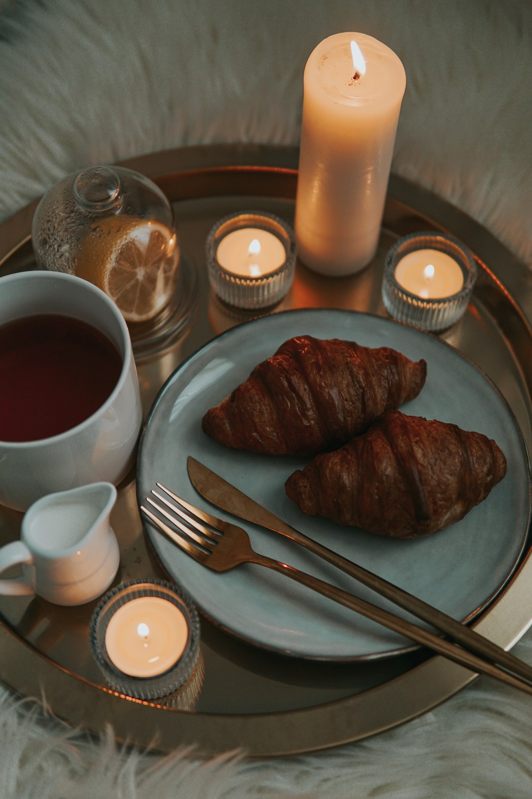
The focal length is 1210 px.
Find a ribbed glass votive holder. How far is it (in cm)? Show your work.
Pixel: (147, 638)
Opposite edges: (139, 581), (153, 698)
Size in pixels = sqrt((153 - 139)^2 + (698 - 581)^2) = 118 px
Actual size: about 5.8 cm
Depth = focal length * actual size / size in pixels = 1210 * 5.8 / 118 = 59.5 cm
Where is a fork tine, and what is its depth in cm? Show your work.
Pixel: (182, 526)
Opposite edges: (146, 498), (211, 549)
Size in pixels = sqrt((211 - 146)^2 + (549 - 498)^2) = 83 px
Actual size: about 4.3 cm
Depth = focal length * actual size / size in pixels = 1210 * 4.3 / 83 = 62.7 cm
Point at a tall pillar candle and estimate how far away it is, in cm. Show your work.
Pixel: (345, 150)
Opposite edges: (331, 272), (360, 35)
Size in pixels = sqrt((360 - 331)^2 + (272 - 35)^2) = 239 px
Actual size: about 13.5 cm
Depth = focal length * actual size / size in pixels = 1210 * 13.5 / 239 = 68.3 cm
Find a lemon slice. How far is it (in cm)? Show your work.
Pixel: (131, 264)
Opposite edges: (98, 223), (163, 306)
Size in pixels = sqrt((163 - 98)^2 + (306 - 223)^2) = 105 px
Actual size: about 6.1 cm
Depth = focal length * actual size / size in pixels = 1210 * 6.1 / 105 = 70.3 cm
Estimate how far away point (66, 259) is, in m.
0.688
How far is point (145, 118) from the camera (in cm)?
81.5
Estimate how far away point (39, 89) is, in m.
0.793
